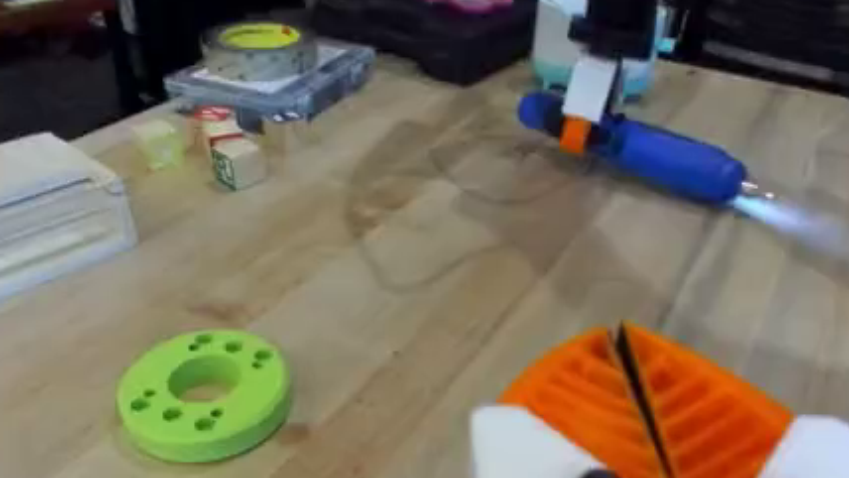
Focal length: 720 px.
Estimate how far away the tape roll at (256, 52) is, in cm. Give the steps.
True size: about 10.9 cm
Edge pixels: (203, 51), (316, 51)
Size in pixels = 316 - 203 = 113 px
Distance = focal length * true size / size in pixels = 720 * 10.9 / 113 = 69.5 cm
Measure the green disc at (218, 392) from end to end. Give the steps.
True size: about 8.6 cm
Edge pixels: (119, 413), (288, 379)
Size in pixels = sqrt((288 - 119)^2 + (413 - 379)^2) = 172 px
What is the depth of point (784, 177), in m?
0.66
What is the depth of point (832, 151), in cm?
71.4
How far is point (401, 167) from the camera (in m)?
0.65
